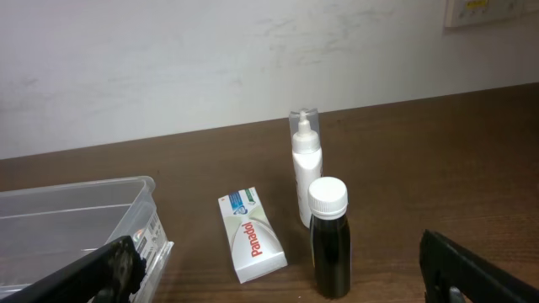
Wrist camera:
the white Panadol box at (251, 234) distance from lens: 11.8 inches.
left/right shift for the white Panadol box at (251, 234): 0.7 inches to the left.
the white cap at (328, 198) side-to-side offset: 1.8 inches to the right.
fingertip plane to the white spray bottle at (306, 168): 6.8 inches.
